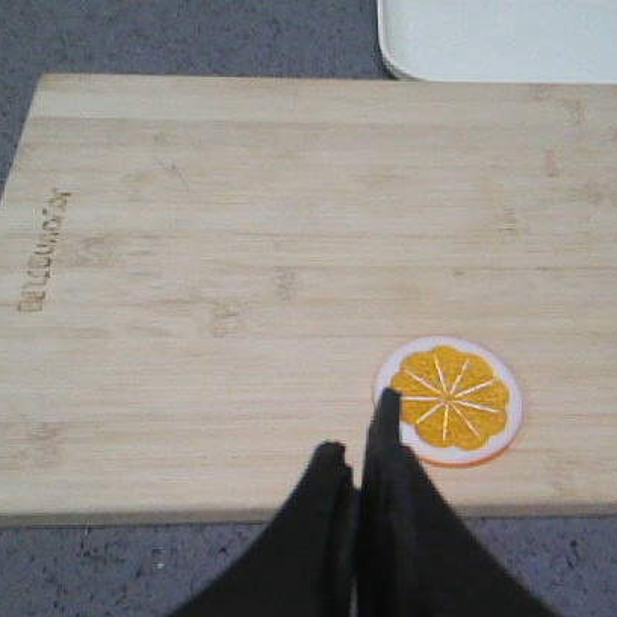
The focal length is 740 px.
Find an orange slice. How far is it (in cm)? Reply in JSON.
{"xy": [452, 401], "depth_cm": 28.6}
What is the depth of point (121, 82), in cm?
38.8
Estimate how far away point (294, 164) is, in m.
0.362
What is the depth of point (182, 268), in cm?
32.2
